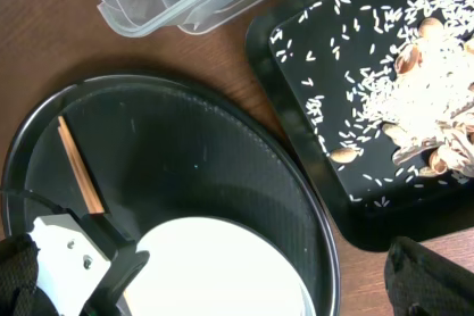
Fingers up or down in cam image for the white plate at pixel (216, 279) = Down.
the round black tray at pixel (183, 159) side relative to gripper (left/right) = Left.
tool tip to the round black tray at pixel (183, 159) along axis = 22 cm.
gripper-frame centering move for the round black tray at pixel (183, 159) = 3 cm to the left, 10 cm down.
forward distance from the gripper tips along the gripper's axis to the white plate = 18 cm.
